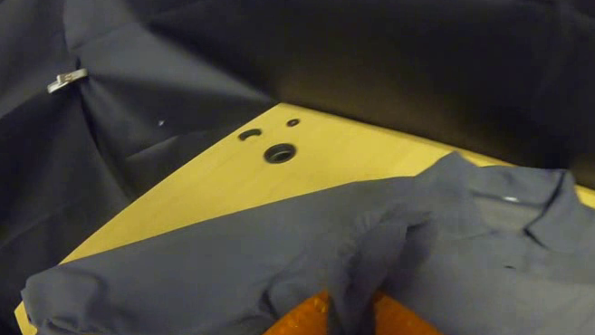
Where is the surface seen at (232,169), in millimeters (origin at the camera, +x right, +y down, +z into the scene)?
(-109, 4, 477)

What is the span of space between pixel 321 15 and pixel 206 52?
35.1 cm

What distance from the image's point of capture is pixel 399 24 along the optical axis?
10.94 inches

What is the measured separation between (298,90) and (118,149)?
552 mm

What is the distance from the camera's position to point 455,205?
287 mm

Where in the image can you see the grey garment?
(486, 287)

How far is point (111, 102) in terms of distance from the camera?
646 mm

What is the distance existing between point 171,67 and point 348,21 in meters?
0.46

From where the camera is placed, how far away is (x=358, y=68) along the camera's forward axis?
0.39 metres

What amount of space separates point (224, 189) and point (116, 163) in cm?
51.2

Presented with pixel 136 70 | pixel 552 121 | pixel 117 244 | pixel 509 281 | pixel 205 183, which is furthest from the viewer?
pixel 136 70

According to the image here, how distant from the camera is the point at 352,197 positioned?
0.33m

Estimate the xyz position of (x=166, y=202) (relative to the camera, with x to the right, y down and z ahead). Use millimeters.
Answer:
(-216, 63, 438)

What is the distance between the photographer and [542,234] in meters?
0.22

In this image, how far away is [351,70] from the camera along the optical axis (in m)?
0.40

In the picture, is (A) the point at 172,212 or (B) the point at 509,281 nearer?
(B) the point at 509,281

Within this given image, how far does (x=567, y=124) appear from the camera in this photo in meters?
0.23

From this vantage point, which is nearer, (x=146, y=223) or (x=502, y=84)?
(x=502, y=84)
